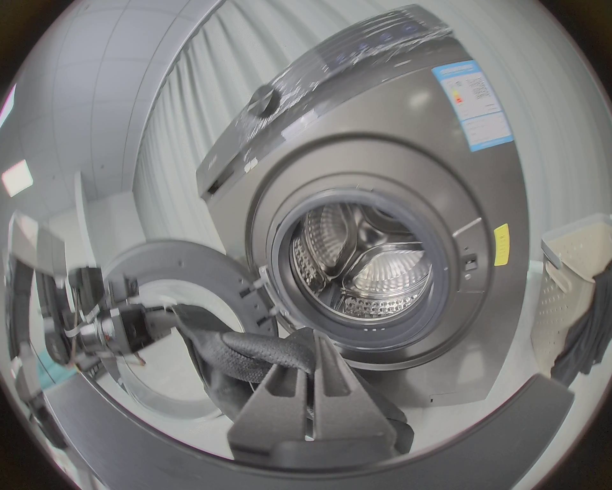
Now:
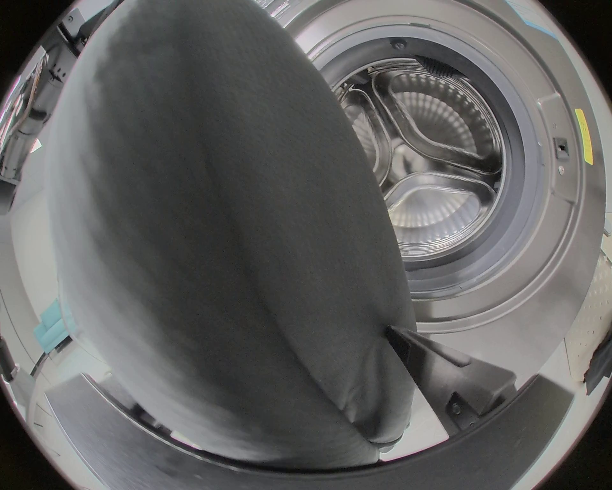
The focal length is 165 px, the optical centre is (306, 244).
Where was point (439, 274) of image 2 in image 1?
[386, 337]
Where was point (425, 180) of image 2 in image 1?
[387, 247]
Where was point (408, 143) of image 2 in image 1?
[371, 223]
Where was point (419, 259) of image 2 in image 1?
[378, 322]
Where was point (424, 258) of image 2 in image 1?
[381, 321]
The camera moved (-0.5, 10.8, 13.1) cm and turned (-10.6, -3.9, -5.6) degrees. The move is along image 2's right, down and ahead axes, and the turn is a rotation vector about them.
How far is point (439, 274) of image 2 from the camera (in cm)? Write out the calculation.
In image 1: (386, 337)
Lens distortion: too large to triangulate
Depth ≈ 17.3 cm
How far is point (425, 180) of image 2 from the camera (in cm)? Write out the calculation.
In image 1: (387, 247)
Lens distortion: too large to triangulate
Depth ≈ 34.9 cm
